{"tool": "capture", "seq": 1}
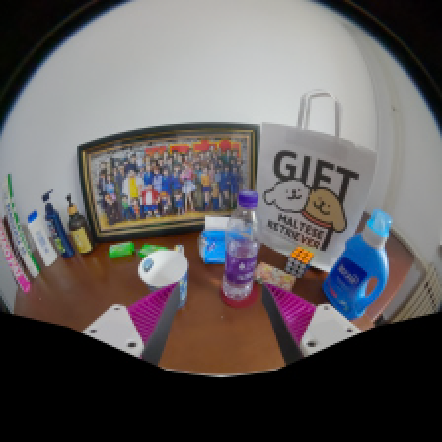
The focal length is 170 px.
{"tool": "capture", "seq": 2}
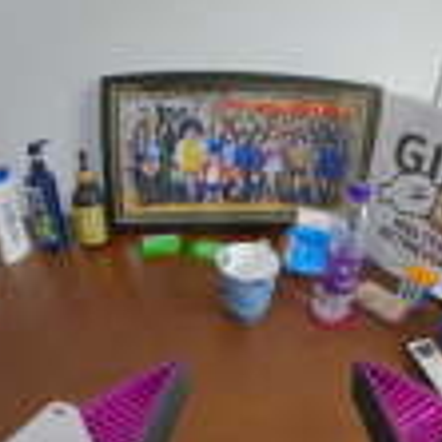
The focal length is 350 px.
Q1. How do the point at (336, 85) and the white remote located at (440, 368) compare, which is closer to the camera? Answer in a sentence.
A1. Measured from the camera, the closer of the point at (336, 85) and the white remote located at (440, 368) is the white remote located at (440, 368).

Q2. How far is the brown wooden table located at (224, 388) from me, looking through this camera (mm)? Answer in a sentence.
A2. The brown wooden table located at (224, 388) appears at a camera distance of 433 mm.

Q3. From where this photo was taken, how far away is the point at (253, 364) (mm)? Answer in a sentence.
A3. The point at (253, 364) appears at a camera distance of 468 mm.

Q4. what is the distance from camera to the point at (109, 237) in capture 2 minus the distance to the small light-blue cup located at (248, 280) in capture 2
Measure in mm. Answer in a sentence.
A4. The distance from the camera to the point at (109, 237) in capture 2 exceeds that to the small light-blue cup located at (248, 280) in capture 2 by 291 mm.

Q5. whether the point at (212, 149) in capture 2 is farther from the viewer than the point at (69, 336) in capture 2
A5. Yep.

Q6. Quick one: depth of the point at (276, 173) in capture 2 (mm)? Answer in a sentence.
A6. Looking through the camera, the point at (276, 173) in capture 2 is about 747 mm away.

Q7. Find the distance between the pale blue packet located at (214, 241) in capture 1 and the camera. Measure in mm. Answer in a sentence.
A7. The image puts the pale blue packet located at (214, 241) in capture 1 at a depth of 435 mm.

